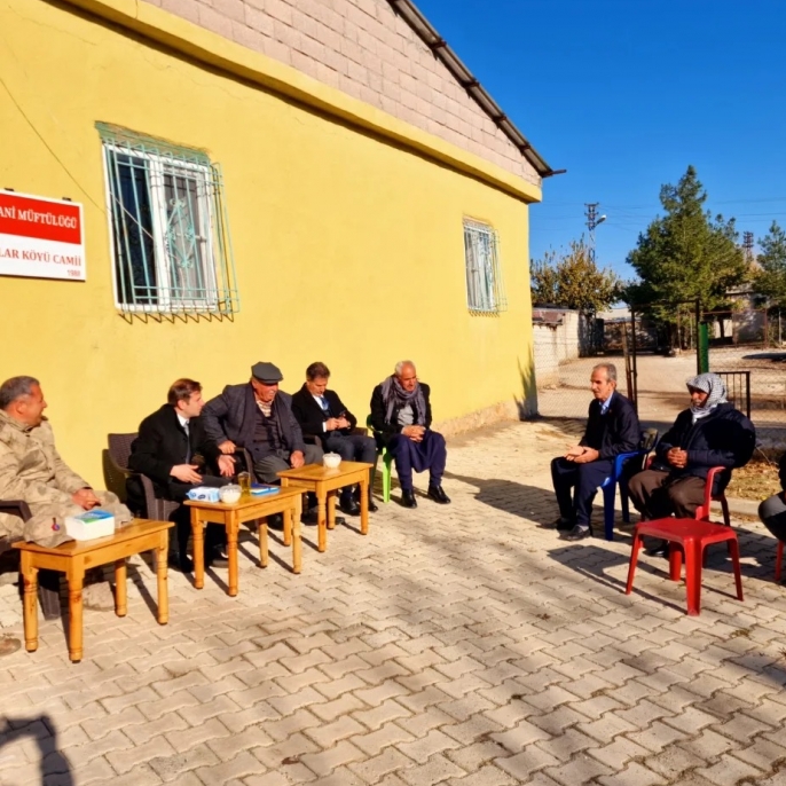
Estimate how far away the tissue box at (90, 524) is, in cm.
377.7
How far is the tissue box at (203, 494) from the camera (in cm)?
462.1
